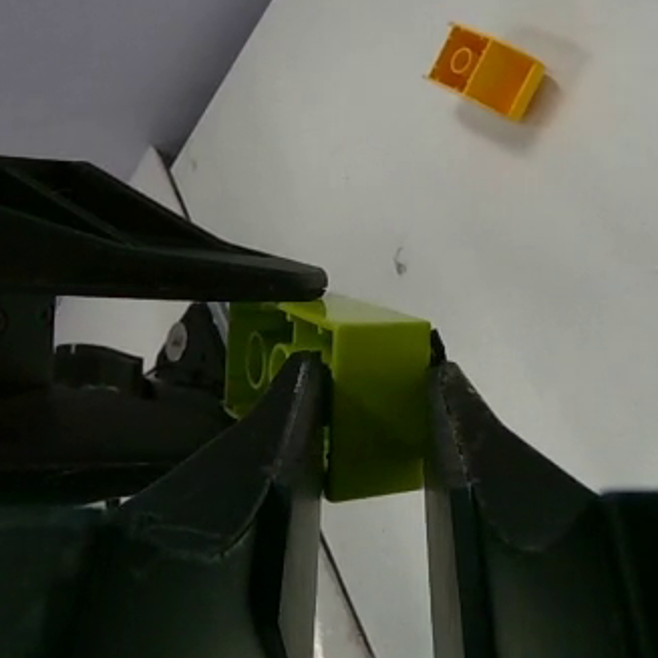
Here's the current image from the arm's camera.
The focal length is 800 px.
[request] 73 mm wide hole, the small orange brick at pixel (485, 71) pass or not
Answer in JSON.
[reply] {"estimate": true}
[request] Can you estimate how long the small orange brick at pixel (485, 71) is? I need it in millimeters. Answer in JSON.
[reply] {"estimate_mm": 56}
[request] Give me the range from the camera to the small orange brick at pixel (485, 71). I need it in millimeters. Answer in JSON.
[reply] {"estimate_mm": 384}
